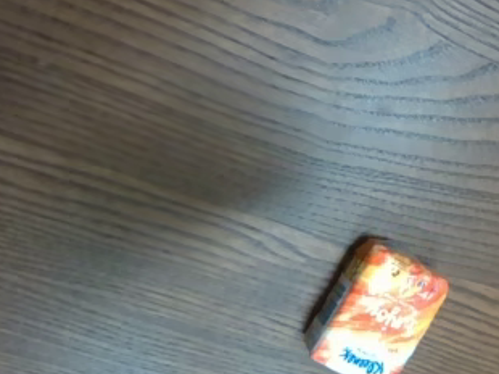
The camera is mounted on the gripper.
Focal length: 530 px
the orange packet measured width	5.7 cm
